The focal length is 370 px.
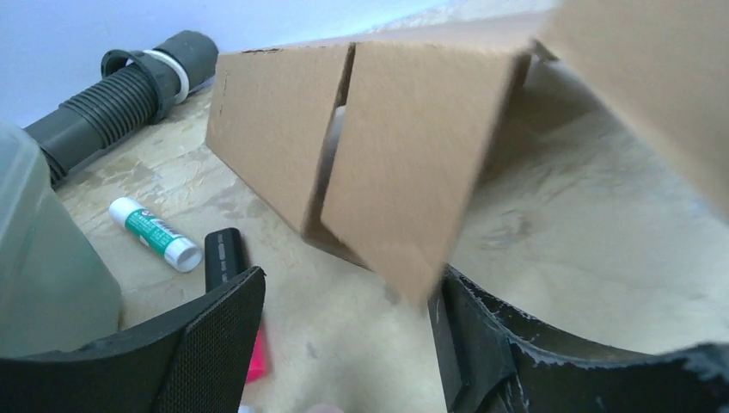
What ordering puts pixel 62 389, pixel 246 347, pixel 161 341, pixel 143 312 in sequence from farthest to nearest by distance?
1. pixel 143 312
2. pixel 246 347
3. pixel 161 341
4. pixel 62 389

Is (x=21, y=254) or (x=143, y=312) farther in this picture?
(x=143, y=312)

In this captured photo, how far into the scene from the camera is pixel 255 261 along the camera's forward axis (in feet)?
0.820

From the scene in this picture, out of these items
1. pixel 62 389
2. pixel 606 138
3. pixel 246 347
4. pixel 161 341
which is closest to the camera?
pixel 62 389

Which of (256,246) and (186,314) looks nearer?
(186,314)

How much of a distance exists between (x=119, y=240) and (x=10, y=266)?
0.146m

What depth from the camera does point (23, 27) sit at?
332mm

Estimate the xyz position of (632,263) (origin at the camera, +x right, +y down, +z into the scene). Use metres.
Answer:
(0.170, 0.036, 0.237)

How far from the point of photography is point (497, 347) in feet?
0.262

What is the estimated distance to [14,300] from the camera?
0.132 meters

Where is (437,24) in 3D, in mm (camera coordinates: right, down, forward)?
(94, -255, 512)

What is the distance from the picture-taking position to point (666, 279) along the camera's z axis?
229 mm

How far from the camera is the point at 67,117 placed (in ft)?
0.986

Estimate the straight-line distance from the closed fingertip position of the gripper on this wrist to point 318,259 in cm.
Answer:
10.5

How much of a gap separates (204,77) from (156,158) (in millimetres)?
121

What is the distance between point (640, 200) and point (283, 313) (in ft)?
0.880

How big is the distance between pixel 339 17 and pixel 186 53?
0.742 ft

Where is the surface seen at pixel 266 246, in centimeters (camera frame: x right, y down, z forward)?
(-7.1, 2.7, 25.9)

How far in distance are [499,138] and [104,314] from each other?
315 mm

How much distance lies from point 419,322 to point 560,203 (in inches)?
5.75

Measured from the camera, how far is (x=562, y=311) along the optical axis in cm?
21.8

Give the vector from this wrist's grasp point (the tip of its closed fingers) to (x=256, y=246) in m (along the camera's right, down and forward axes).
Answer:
(-0.071, 0.002, 0.111)

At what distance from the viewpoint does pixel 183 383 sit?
0.264 ft

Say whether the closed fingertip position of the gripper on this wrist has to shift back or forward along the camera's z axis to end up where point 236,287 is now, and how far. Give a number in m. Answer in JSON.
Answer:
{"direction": "back", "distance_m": 0.034}

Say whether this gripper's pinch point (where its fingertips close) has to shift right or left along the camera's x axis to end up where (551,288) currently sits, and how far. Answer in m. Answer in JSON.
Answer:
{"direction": "right", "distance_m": 0.120}

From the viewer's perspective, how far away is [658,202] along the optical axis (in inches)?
10.73

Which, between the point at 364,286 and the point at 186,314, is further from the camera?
the point at 364,286
